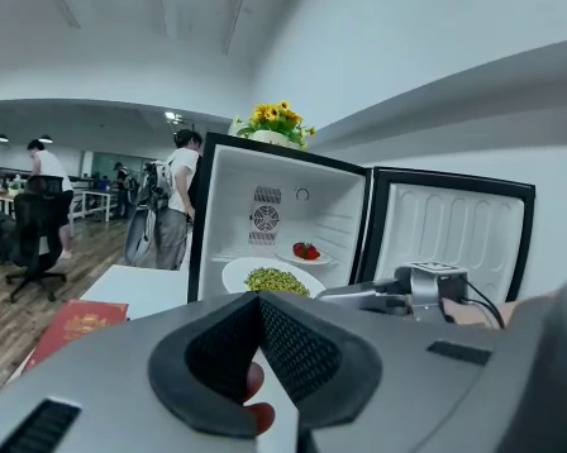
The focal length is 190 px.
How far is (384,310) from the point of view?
0.659 feet

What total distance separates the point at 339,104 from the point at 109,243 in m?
3.604

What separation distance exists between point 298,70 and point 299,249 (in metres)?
1.187

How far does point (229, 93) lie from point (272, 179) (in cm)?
232.9

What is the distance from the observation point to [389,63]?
463 mm

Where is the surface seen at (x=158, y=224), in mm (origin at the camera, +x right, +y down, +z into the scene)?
(-933, 8, 1261)

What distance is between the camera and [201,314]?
0.266 feet

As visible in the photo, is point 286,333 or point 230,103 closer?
point 286,333

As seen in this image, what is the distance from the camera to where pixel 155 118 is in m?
3.262

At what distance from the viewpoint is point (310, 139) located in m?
0.984

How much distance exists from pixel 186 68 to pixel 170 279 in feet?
8.727

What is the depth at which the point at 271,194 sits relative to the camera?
0.606 m

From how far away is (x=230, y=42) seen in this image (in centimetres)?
172.4

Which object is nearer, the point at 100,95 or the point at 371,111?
the point at 371,111

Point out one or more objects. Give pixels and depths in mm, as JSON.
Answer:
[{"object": "pea plate", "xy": [275, 280], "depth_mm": 279}]

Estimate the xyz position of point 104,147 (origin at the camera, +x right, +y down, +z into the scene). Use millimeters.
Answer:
(-4232, -1779, 3103)

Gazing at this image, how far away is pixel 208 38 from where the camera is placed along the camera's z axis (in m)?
1.740
